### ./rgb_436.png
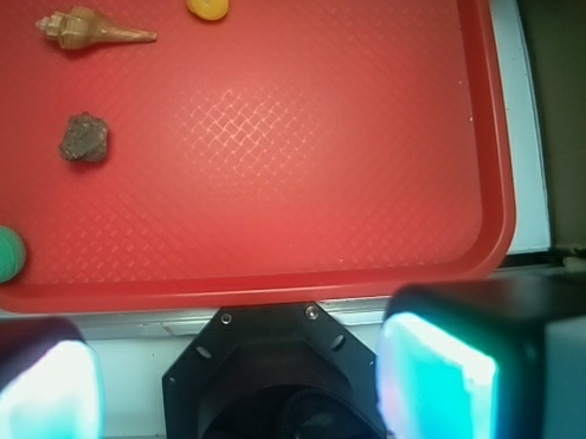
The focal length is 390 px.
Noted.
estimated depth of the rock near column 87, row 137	253 mm.
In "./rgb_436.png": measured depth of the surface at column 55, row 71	270 mm.
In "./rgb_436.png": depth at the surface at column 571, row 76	305 mm.
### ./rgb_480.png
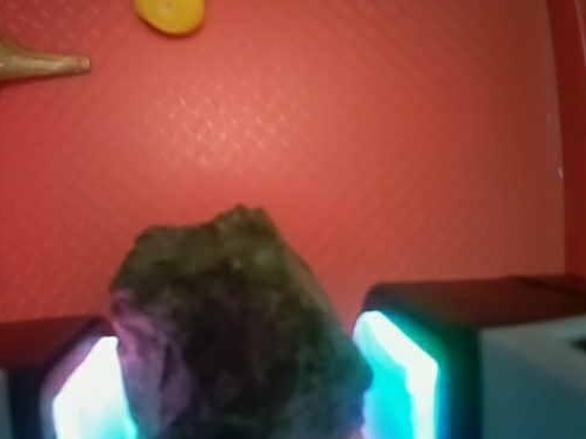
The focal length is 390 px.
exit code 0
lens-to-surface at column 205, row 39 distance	178 mm.
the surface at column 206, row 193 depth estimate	186 mm.
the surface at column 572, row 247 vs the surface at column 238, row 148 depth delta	41 mm.
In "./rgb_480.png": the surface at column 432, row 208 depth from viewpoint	210 mm.
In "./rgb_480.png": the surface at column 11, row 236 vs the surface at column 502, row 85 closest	The surface at column 11, row 236.
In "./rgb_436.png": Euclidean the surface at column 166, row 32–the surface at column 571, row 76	316 mm.
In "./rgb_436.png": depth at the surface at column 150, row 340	277 mm.
